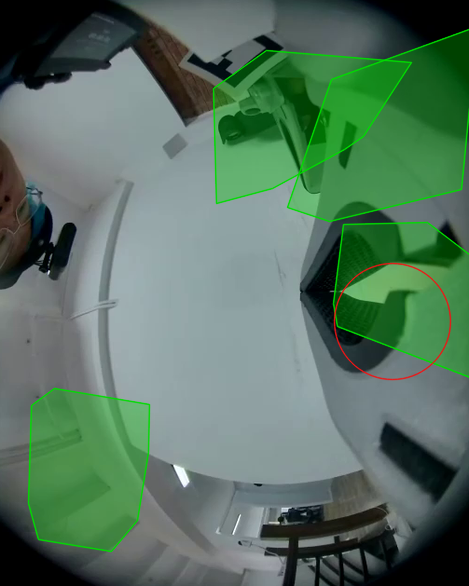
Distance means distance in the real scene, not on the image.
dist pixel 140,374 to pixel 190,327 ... 44.0 cm
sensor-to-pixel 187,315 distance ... 58.4 cm
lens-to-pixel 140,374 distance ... 61.0 cm
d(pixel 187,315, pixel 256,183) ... 72.4 cm
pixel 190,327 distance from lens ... 57.1 cm
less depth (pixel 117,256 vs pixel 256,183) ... Pixel 256,183
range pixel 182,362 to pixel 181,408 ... 23.4 cm
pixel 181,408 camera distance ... 52.0 cm
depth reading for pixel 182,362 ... 55.4 cm
